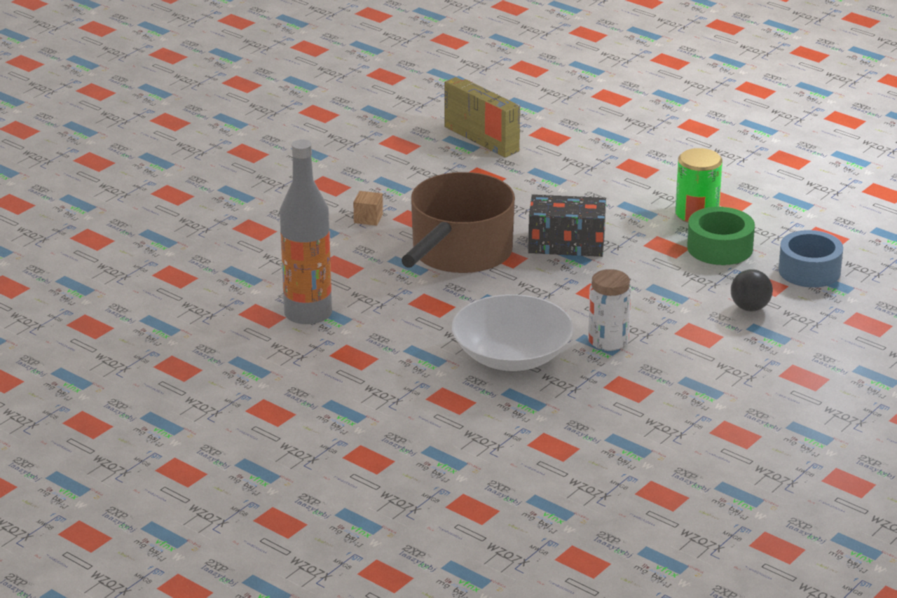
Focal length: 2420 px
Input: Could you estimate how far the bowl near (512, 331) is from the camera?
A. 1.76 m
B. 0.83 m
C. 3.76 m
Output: C.
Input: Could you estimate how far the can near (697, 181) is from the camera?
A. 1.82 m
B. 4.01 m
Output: B.
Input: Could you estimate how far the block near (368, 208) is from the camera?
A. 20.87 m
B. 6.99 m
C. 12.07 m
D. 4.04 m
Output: D.
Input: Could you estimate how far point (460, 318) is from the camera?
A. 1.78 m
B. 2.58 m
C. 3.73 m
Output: C.
